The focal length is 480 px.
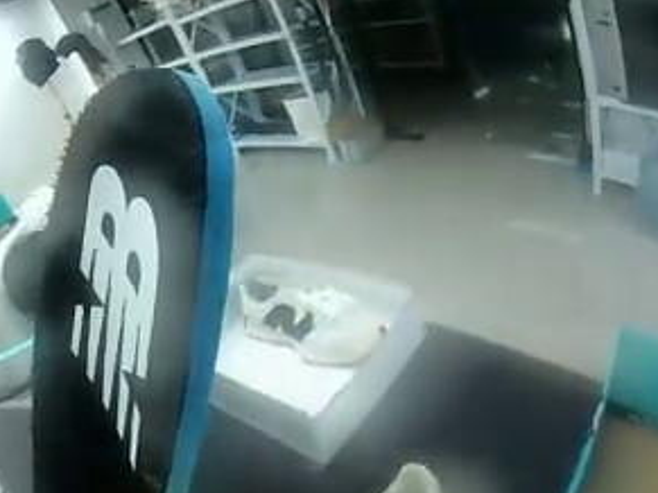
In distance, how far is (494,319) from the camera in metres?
1.993

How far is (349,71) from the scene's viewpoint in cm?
354.7

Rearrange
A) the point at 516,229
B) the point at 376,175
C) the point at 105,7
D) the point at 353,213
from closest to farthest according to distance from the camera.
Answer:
the point at 516,229
the point at 353,213
the point at 376,175
the point at 105,7

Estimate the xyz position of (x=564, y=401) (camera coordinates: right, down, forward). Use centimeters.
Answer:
(35.9, 18.8, 61.5)

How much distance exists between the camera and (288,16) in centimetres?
320.9

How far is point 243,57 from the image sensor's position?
4.408m

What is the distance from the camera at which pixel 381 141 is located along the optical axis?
3.915 m

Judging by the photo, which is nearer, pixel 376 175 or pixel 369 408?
pixel 369 408

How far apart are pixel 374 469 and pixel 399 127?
153.83 inches

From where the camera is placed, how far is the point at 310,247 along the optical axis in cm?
281.7

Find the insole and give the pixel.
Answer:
(125, 299)

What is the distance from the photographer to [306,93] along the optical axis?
12.054ft

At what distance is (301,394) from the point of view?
2.392 ft

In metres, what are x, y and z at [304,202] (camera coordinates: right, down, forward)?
(-0.165, -0.306, 3.360)

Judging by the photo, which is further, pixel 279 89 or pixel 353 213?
pixel 279 89

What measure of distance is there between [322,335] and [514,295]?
1598mm

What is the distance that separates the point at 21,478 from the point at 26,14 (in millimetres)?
5003

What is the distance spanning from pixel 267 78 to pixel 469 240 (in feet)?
7.428
